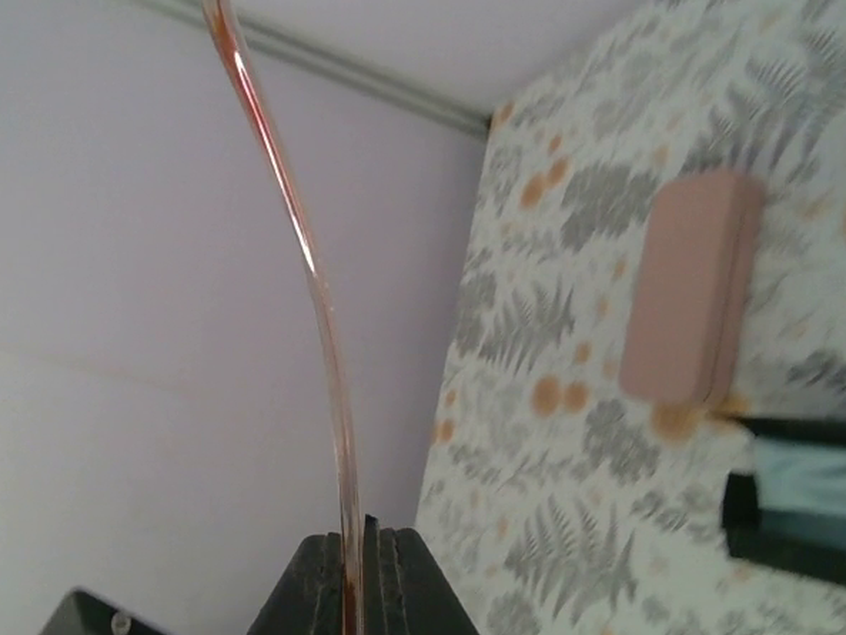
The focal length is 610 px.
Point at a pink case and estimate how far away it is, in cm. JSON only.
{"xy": [699, 243], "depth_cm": 41.0}
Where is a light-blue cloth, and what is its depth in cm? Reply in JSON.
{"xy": [818, 478], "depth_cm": 33.0}
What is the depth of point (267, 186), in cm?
75.6
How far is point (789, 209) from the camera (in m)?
0.387
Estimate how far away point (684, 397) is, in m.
0.393
